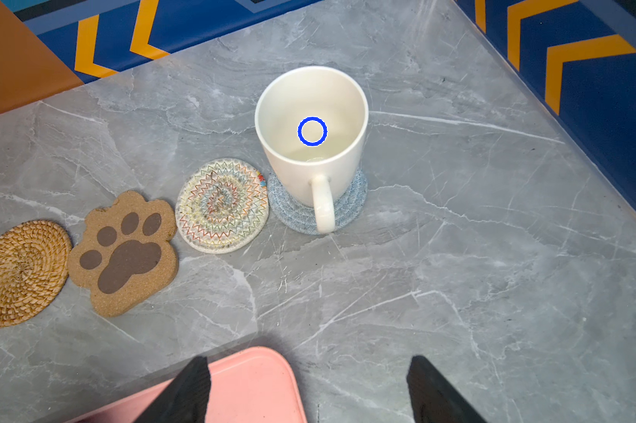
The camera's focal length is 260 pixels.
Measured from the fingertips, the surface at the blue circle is 7.6 in away.
